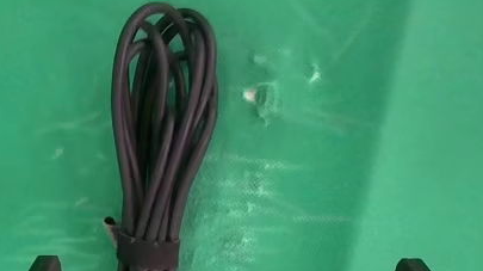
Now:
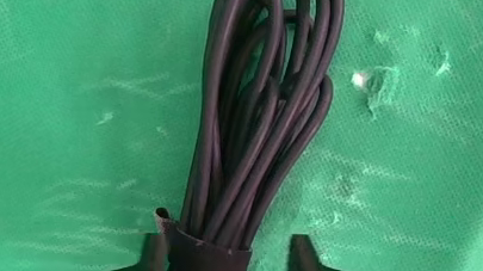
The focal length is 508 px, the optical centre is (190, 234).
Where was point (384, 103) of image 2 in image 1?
[271, 111]
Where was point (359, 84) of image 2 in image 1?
[249, 98]
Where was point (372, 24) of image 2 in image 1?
[251, 50]
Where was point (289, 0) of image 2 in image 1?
[179, 44]
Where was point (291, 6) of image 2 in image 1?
[181, 48]
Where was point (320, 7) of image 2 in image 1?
[198, 48]
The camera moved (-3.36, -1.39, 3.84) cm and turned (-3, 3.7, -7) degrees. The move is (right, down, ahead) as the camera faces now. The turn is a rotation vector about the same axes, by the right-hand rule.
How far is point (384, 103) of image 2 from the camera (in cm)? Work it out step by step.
In image 1: (271, 111)
Lens distortion: small
Without the rotation = (271, 111) rotated by (3, -3.7, 7) degrees = (255, 93)
Parallax in x = 255 - 384 = -129 px
Pixels from centre = 255 - 190 = 65 px
Depth = (focal length * move right - pixels from centre * move ahead) / parallax = (508 * (-3.36) - 65 * 3.84) / (-129) = (-1706.88 - 249.6) / (-129) = -1956.48 / (-129) = 15.2 cm
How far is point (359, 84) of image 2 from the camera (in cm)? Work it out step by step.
In image 1: (249, 98)
Lens distortion: small
Without the rotation = (249, 98) rotated by (3, -3.7, 7) degrees = (235, 76)
Parallax in x = 235 - 359 = -124 px
Pixels from centre = 235 - 190 = 45 px
Depth = (focal length * move right - pixels from centre * move ahead) / parallax = (508 * (-3.36) - 45 * 3.84) / (-124) = (-1706.88 - 172.8) / (-124) = -1879.68 / (-124) = 15.2 cm
